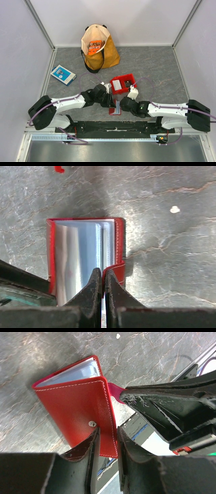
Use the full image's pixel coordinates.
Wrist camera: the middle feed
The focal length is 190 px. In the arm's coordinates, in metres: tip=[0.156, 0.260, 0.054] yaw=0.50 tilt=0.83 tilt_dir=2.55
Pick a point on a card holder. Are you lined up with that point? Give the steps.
Card holder: at (81, 256)
Going straight down, the gripper lands at: (121, 263)
Gap right in the picture ≈ -0.036 m
Gap up in the picture ≈ 0.008 m
Picture right, in the arm's axes = (cos(yaw), sin(yaw)) = (cos(0.50), sin(0.50)) = (0.878, 0.479)
Picture up, in the arm's axes = (-sin(yaw), cos(yaw)) = (-0.479, 0.878)
Move = gap right × picture right + gap up × picture up = -0.036 × (0.878, 0.479) + 0.008 × (-0.479, 0.878) = (-0.035, -0.010) m
Target = tip + move = (0.156, 0.260) + (-0.035, -0.010) = (0.121, 0.250) m
Length of the move = √((-0.035)² + (-0.010)²) = 0.036 m
Lined up (within 0.02 m)? 0.036 ≥ 0.02, so no
